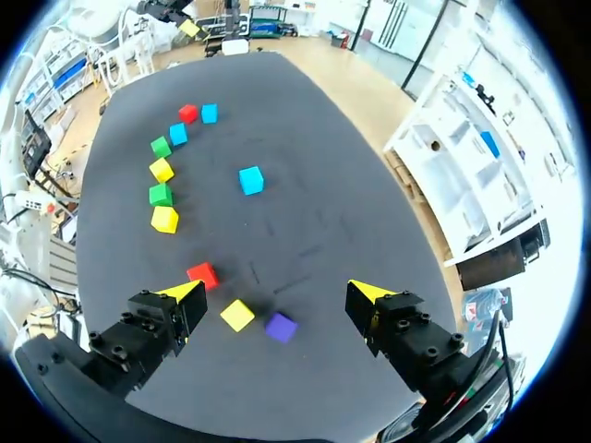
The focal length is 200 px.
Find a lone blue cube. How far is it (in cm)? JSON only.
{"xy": [250, 180], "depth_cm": 28.8}
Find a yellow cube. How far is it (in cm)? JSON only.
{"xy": [237, 315], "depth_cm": 20.8}
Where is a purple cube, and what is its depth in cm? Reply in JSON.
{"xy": [282, 325], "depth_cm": 20.9}
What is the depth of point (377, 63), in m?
2.568
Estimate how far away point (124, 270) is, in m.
0.225
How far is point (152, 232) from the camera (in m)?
0.260
